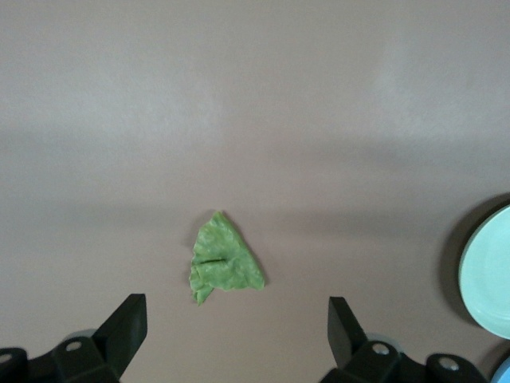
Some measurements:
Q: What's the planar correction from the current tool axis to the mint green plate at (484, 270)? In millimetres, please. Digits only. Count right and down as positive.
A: (302, 56)
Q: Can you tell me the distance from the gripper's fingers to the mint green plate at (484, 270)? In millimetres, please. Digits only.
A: 382
